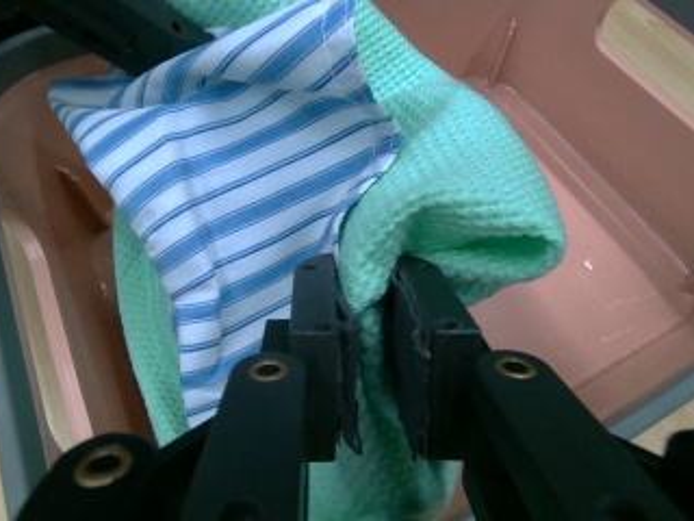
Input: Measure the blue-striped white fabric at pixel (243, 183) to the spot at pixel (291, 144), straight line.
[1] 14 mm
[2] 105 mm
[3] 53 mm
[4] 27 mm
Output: 1
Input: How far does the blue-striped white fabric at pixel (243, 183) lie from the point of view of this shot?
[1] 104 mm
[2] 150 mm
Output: 1
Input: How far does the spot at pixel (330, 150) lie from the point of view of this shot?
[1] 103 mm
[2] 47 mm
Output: 1
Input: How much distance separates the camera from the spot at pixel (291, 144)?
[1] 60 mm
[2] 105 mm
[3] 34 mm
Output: 2
